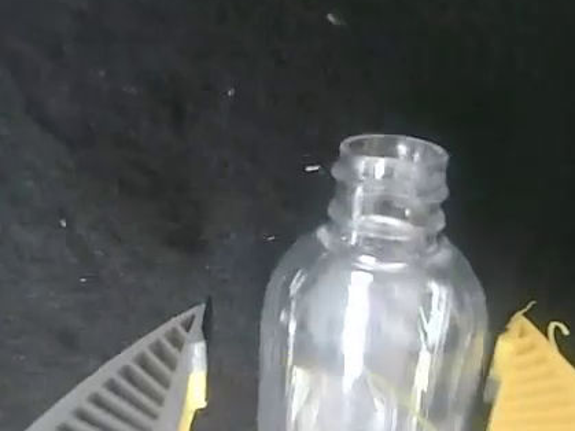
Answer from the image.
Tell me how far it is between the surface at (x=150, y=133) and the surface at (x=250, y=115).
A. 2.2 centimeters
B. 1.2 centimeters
A.

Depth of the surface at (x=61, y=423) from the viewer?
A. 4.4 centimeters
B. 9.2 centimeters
B.

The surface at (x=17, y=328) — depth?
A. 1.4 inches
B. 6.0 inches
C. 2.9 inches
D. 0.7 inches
B.

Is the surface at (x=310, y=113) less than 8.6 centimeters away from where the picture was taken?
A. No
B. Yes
A.

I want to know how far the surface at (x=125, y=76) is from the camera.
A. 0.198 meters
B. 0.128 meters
B.

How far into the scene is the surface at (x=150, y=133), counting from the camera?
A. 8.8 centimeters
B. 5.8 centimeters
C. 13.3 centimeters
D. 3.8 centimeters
C.

